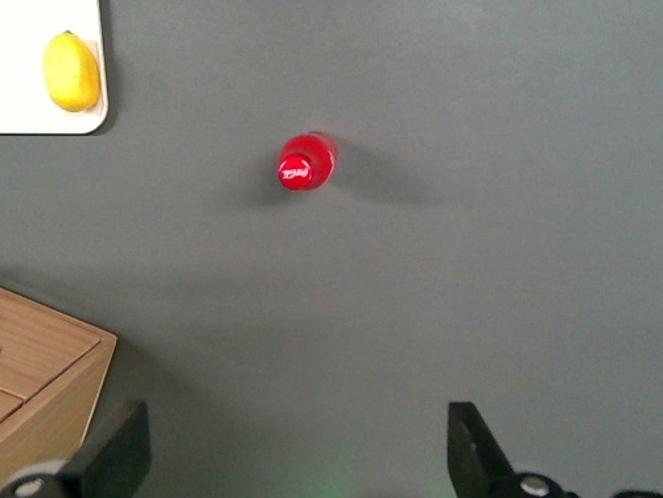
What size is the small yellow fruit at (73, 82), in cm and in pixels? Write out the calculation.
Actual size ≈ 7.9 cm
Edges: (58, 35), (83, 110)
Size in pixels = √((83 − 58)² + (110 − 35)²) = 79 px
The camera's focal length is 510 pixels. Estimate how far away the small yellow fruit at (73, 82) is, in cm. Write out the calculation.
Depth = focal length × actual size ÷ size in pixels = 510 × 7.9 ÷ 79 = 51.0 cm
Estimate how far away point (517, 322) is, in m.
0.623
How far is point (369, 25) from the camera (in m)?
0.549
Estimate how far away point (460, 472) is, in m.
0.126
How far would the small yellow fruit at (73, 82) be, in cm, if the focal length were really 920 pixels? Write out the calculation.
Depth = focal length × actual size ÷ size in pixels = 920 × 7.9 ÷ 79 = 92.0 cm
